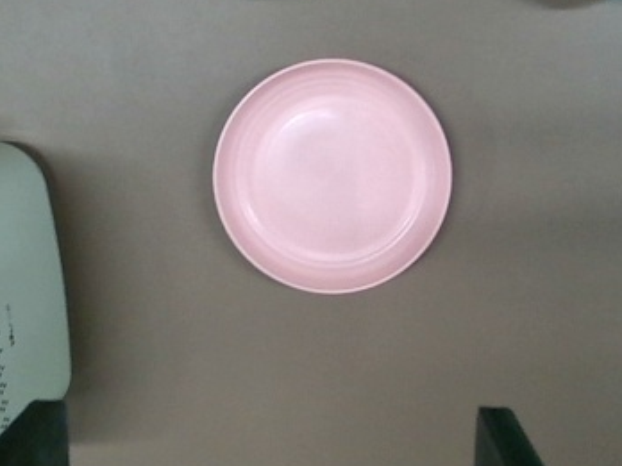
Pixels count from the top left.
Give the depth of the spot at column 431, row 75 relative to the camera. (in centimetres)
57.8 cm.

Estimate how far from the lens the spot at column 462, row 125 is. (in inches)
Its depth is about 23.1 in.

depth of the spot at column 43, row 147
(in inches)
The depth is 23.8 in.

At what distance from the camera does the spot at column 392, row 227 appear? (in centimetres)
60.8 cm or so.

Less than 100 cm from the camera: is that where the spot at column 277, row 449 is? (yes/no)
Yes.

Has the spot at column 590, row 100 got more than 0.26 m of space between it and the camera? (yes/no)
Yes.

